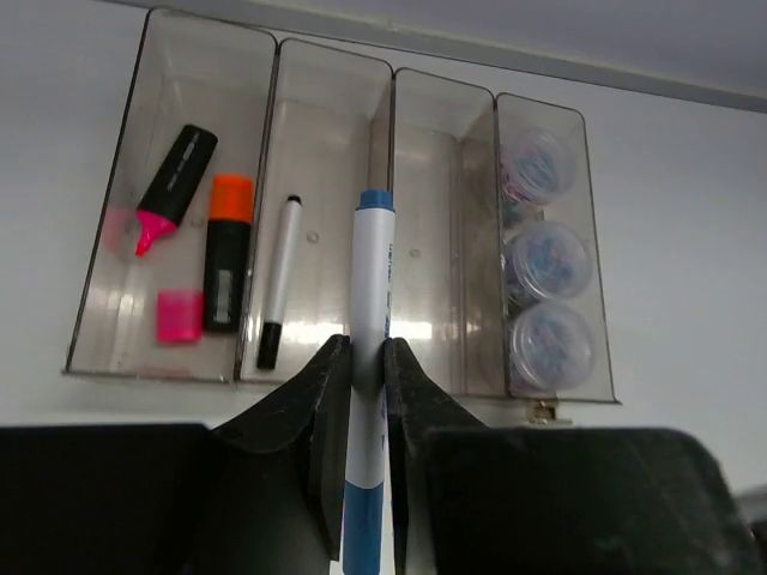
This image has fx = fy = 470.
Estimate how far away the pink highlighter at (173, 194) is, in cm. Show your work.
Actual span ≈ 2.6 cm
Endpoints: (151, 182), (189, 202)
Apparent span = √((189 - 151)² + (202 - 182)²) = 43 px
Distance = focal length · actual span / apparent span = 470 · 2.6 / 43 = 28.4 cm
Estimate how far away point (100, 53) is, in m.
0.33
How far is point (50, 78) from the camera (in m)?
0.31
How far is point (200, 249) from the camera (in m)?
0.31
